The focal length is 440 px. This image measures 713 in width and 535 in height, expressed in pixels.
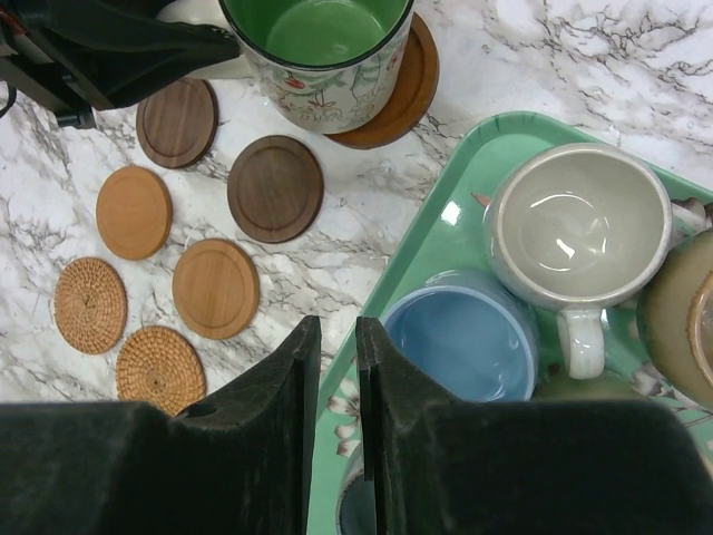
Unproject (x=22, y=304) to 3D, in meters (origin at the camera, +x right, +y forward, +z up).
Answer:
(-0.374, 0.483, -0.039)

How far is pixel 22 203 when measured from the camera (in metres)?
0.48

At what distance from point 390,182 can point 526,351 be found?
0.557ft

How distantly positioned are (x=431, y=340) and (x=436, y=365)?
1.8cm

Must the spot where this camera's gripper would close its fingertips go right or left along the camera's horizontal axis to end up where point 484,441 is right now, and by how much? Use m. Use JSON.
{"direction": "right", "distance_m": 0.016}

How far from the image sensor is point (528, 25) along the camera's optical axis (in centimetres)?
30.2

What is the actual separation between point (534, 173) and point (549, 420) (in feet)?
0.70

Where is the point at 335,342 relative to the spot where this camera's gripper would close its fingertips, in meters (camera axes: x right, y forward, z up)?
(-0.012, 0.211, -0.042)

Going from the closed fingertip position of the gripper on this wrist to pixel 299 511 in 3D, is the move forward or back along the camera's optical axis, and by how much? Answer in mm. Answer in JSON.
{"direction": "back", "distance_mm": 60}

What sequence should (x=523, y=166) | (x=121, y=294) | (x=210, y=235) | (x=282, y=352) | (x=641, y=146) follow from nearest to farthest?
(x=282, y=352), (x=523, y=166), (x=641, y=146), (x=210, y=235), (x=121, y=294)

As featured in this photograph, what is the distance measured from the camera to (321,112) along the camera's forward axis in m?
0.26

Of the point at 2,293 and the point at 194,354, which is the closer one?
the point at 194,354

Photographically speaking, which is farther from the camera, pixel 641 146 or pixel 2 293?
pixel 2 293

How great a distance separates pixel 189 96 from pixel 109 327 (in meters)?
0.24

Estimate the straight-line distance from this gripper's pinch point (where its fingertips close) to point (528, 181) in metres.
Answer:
0.14

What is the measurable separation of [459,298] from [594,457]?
0.29 metres

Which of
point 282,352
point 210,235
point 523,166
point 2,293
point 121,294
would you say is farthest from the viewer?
point 2,293

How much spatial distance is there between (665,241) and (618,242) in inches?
2.03

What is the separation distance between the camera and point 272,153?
14.35 inches

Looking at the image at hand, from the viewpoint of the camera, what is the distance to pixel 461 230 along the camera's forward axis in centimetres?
31.9

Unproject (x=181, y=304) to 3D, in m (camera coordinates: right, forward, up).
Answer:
(-0.164, 0.403, -0.033)

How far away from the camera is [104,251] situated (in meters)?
0.44

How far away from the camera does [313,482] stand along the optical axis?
0.37 m

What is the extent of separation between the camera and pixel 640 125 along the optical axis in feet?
0.93

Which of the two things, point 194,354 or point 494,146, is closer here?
point 494,146

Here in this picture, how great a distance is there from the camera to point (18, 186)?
0.48 metres

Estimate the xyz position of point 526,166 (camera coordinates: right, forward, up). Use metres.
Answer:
(0.085, 0.222, 0.052)
